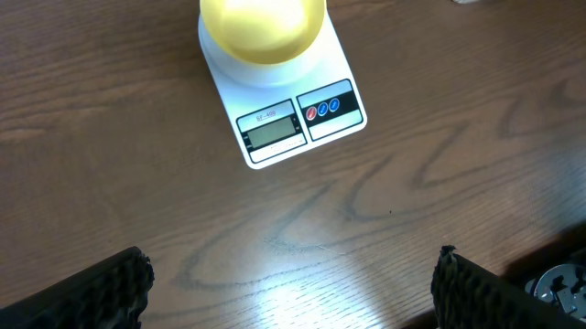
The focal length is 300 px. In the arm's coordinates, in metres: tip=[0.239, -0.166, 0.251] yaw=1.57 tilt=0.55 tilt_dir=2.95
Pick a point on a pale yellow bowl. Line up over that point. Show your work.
Pale yellow bowl: at (263, 30)
Where the gripper would land: (268, 212)
Error right in the picture: about -0.012 m
Error up in the picture: about 0.197 m
Picture right, in the arm's axes = (cos(yaw), sin(yaw)) = (cos(1.57), sin(1.57)) = (0.001, 1.000)
Picture up, in the arm's axes = (-sin(yaw), cos(yaw)) = (-1.000, 0.001)
Move = error right * picture right + error up * picture up = -0.012 * (0.001, 1.000) + 0.197 * (-1.000, 0.001) = (-0.197, -0.012) m
Target = tip + move = (0.239, -0.166) + (-0.197, -0.012) = (0.042, -0.178) m
Length of the move = sqrt((-0.197)^2 + (-0.012)^2) = 0.197 m
Lined up to begin with (within 0.02 m)? 0.197 >= 0.02, so no
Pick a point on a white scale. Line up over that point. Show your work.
White scale: at (291, 100)
Where the gripper would land: (268, 212)
Error right in the picture: about 0.022 m
Error up in the picture: about 0.127 m
Picture right, in the arm's axes = (cos(yaw), sin(yaw)) = (cos(1.57), sin(1.57)) = (0.001, 1.000)
Picture up, in the arm's axes = (-sin(yaw), cos(yaw)) = (-1.000, 0.001)
Move = error right * picture right + error up * picture up = 0.022 * (0.001, 1.000) + 0.127 * (-1.000, 0.001) = (-0.127, 0.022) m
Target = tip + move = (0.239, -0.166) + (-0.127, 0.022) = (0.112, -0.144) m
Length of the move = sqrt((-0.127)^2 + 0.022^2) = 0.129 m
Lined up to begin with (within 0.02 m)? 0.129 >= 0.02, so no
